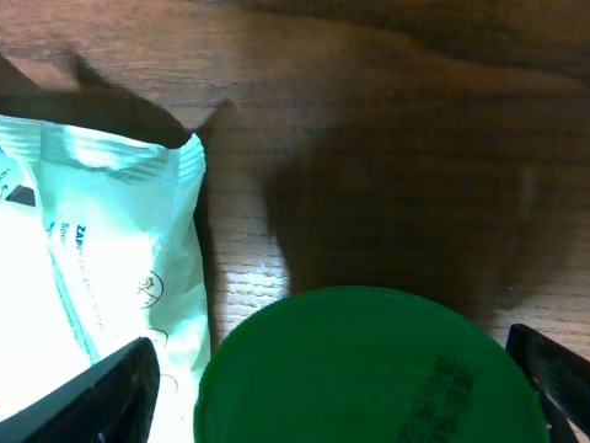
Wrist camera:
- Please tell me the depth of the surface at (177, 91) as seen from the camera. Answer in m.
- 0.096 m.
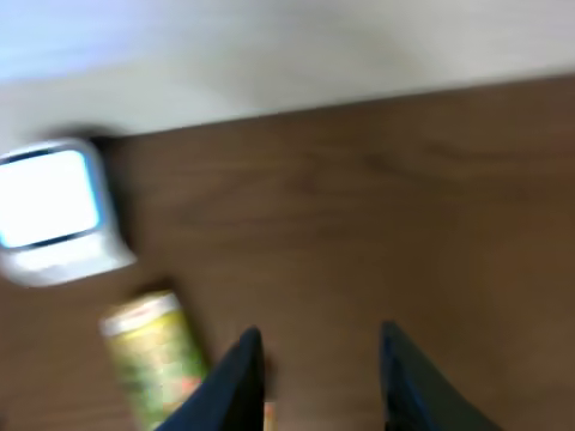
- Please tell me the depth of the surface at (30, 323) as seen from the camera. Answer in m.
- 0.409 m.
